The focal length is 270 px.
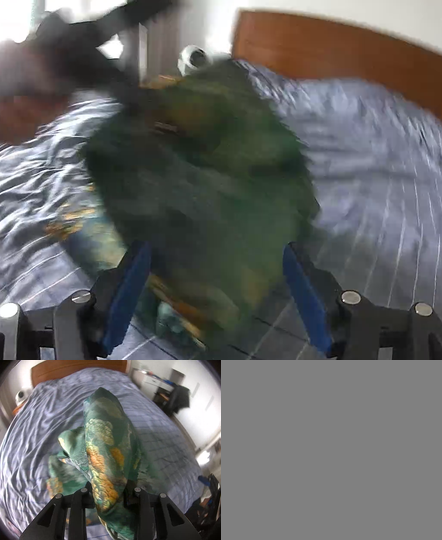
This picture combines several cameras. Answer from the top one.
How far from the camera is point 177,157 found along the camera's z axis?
21.0cm

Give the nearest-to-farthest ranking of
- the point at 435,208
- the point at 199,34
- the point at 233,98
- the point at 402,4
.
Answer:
the point at 233,98 < the point at 435,208 < the point at 402,4 < the point at 199,34

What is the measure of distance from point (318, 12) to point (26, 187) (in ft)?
6.587

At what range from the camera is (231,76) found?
0.282 m

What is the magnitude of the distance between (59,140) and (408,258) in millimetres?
850

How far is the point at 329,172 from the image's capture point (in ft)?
2.176

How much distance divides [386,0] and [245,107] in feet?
6.153

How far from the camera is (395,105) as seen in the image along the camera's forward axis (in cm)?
118.8

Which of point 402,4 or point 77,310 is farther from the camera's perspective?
point 402,4

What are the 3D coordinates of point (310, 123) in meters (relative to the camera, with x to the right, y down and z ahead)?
(0.389, -0.242, 1.090)

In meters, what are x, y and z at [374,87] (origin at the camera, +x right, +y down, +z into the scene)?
(0.890, -0.523, 1.281)

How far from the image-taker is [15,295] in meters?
0.236

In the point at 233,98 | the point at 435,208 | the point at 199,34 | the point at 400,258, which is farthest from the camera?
the point at 199,34

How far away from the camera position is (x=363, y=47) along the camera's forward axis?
139.7 centimetres

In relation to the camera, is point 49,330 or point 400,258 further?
point 400,258

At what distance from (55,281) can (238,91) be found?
320mm

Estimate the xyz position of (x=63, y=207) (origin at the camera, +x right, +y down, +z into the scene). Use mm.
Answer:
(-276, 49, 406)

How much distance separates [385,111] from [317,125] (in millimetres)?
479

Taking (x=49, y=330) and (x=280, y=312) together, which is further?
(x=280, y=312)

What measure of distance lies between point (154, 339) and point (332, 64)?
5.908ft

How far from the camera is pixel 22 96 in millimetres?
153

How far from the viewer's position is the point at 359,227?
462 millimetres

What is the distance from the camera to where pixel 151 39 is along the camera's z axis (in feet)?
7.012
